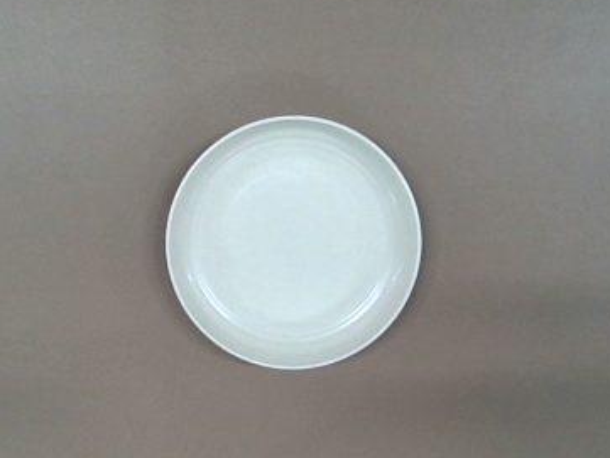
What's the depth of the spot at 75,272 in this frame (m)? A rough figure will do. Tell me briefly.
The estimated depth of the spot at 75,272 from the camera is 0.53 metres.
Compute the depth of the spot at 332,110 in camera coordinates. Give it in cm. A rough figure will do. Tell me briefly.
From where the picture was taken, the spot at 332,110 is about 52 centimetres away.
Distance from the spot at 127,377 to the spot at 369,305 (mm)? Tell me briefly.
The 3D distance between the spot at 369,305 and the spot at 127,377 comes to 214 millimetres.
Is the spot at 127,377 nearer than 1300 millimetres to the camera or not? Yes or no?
yes
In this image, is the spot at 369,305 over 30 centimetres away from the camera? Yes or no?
yes
